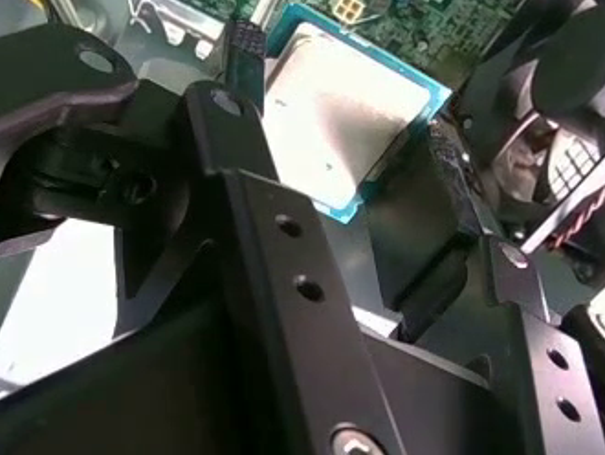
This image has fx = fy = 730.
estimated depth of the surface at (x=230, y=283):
0.086 meters
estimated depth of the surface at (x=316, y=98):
0.150 meters
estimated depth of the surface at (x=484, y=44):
0.323 meters
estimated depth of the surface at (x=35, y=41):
0.106 meters
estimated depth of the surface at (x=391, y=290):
0.142 meters
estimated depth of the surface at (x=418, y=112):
0.154 meters
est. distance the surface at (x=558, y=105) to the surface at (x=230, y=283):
0.167 meters
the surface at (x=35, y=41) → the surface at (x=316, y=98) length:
0.061 meters
